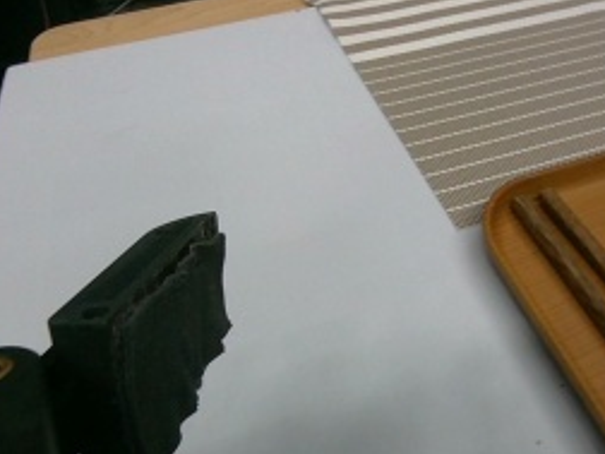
Along the camera's depth axis, how much farther is the point at (378, 37) than the chopsticks @ (570, 255)? A rough figure will do. Spell it out. Answer: six inches
Could you estimate how far the point at (452, 318) is from the camera? A rough figure will do. Spell it out. Answer: eight inches
From where this photo was taken, how far away is the point at (560, 200)? A rough figure will do. Spell it out. Answer: nine inches
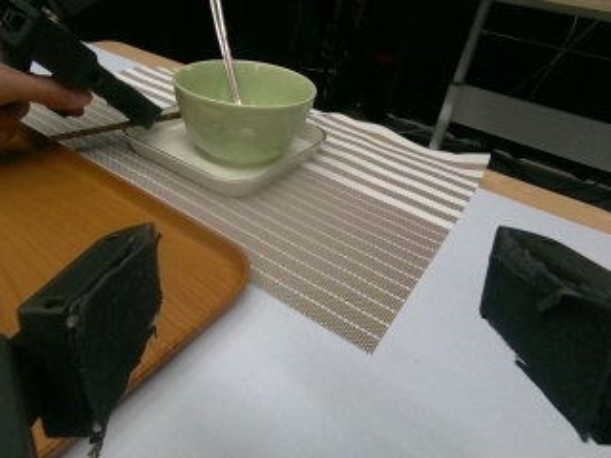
Along the camera's depth axis, how much farther is the point at (233, 193) than the point at (16, 275)? A rough figure will do. Spell it out. Answer: four inches
Could you estimate how far the point at (422, 39) is from the camera? A rough figure will do. Spell it out. Answer: sixty-nine inches
From where this photo was taken, how far away is the point at (2, 308)? A rough figure will do. Spell it out. Answer: eight inches
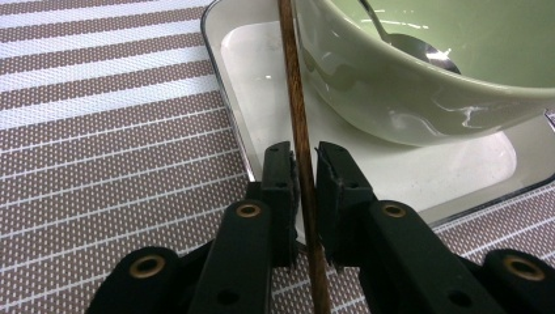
Could you estimate how far the point at (486, 121) is from the camera? A rough figure will do. Spell it out. Answer: four inches
From where this photo was taken, how far away is the point at (121, 190)? A rough figure will do. Spell it out. Answer: five inches
